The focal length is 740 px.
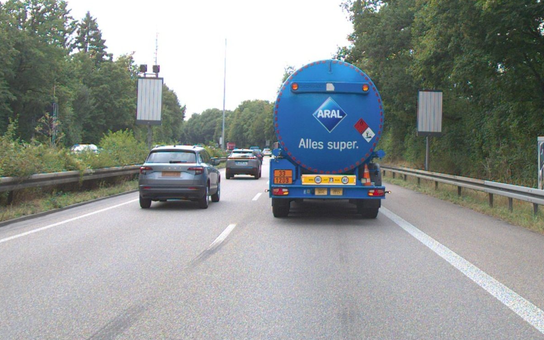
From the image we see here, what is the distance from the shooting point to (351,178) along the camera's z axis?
14.7 metres

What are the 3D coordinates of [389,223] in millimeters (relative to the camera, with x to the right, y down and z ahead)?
(2519, 1091, 15578)

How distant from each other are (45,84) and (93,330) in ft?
204

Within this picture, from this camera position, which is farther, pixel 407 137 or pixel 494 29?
pixel 407 137

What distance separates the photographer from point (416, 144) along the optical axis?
54942 millimetres

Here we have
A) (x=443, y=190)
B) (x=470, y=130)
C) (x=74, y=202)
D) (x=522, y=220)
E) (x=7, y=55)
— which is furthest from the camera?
(x=7, y=55)

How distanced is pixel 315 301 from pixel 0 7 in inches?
2406

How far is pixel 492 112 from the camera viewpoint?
34030 millimetres

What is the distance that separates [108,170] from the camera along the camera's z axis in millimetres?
25562

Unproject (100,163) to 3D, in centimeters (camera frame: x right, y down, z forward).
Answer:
(-552, -20, 2427)

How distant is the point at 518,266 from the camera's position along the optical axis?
9572 millimetres

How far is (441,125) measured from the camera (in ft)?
125

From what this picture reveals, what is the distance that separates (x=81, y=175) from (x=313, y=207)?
7215 millimetres

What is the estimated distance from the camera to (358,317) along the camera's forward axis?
6584 mm

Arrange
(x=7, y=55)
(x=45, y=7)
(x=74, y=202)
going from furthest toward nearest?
1. (x=45, y=7)
2. (x=7, y=55)
3. (x=74, y=202)

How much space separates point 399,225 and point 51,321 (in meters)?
9.61

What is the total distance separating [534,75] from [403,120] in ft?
106

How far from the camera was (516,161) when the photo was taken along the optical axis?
95.5 ft

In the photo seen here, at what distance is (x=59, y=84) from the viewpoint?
71889 mm

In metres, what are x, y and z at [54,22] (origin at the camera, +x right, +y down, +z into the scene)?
(-18.94, -12.34, 65.52)

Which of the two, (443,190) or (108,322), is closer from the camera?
(108,322)

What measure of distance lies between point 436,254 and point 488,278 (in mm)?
2125
